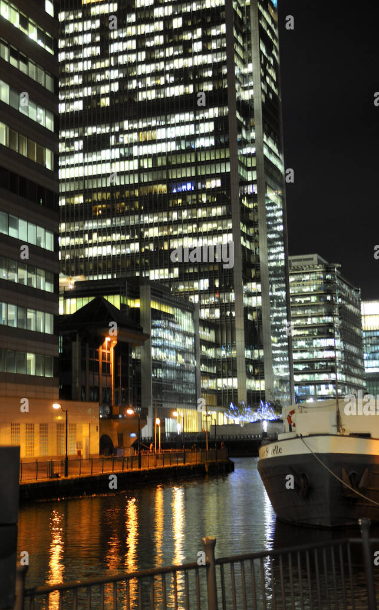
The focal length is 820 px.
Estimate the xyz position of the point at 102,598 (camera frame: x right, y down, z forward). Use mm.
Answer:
(-1032, 3501, 9894)

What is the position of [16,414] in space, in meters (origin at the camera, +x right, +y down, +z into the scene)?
(-14.61, 9.29, 69.87)

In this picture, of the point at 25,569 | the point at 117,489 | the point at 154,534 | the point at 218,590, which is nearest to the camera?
the point at 25,569

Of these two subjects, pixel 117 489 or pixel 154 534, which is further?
pixel 117 489

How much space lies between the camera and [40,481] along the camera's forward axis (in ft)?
161

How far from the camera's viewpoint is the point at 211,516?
40.4 m

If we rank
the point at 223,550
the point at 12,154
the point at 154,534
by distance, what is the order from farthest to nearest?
the point at 12,154, the point at 154,534, the point at 223,550

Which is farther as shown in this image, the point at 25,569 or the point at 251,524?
the point at 251,524

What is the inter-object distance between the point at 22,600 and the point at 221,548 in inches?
860

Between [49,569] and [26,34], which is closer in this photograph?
[49,569]

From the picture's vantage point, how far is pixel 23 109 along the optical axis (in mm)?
73061

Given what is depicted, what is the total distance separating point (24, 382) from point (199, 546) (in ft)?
146

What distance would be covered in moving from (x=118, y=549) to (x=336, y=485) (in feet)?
29.3

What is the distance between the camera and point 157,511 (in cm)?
4373

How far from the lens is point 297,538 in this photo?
3078cm

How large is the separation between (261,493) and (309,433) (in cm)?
2092

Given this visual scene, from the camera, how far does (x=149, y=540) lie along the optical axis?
104ft

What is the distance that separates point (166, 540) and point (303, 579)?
29.5 feet

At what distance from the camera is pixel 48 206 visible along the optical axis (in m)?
76.5

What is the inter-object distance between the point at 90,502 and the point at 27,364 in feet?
83.7

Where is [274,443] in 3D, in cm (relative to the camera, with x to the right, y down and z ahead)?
(360, 586, 3489)

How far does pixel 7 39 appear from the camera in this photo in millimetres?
71027

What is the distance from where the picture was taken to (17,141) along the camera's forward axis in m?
71.9
